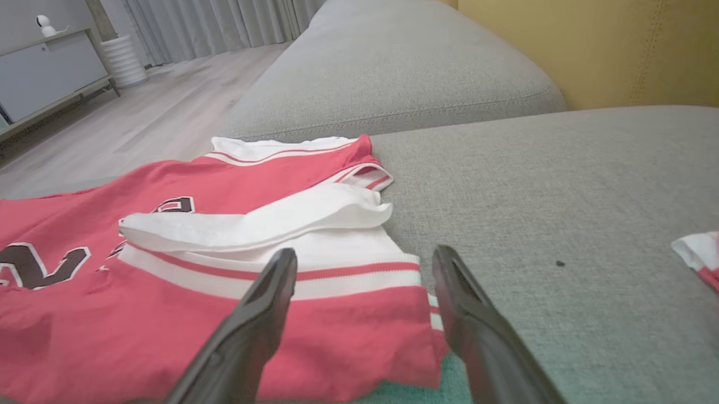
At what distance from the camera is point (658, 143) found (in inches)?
9.94

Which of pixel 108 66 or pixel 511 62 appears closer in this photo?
pixel 511 62

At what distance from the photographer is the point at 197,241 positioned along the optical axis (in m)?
0.16

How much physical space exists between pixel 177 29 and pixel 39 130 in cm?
162.1

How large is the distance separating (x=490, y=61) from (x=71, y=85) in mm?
2698

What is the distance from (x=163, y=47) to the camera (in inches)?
133.40

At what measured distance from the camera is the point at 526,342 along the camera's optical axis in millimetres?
133

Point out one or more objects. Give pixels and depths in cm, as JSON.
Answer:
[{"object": "yellow backrest", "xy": [607, 25], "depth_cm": 44.8}, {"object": "low cabinet", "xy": [1, 86], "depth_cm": 175.2}]

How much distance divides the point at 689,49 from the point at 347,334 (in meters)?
0.52

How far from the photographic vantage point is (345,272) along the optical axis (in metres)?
0.14

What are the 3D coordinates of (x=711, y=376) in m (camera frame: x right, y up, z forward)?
(0.129, -0.063, 0.112)

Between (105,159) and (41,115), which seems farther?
(41,115)

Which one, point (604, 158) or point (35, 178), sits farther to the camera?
point (35, 178)

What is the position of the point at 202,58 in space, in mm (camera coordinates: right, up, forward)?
(-1517, 1384, 3384)

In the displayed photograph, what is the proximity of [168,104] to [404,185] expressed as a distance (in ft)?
7.70

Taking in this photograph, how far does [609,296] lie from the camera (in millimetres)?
146

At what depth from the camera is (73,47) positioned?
88.38 inches

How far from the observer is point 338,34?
91.2 centimetres
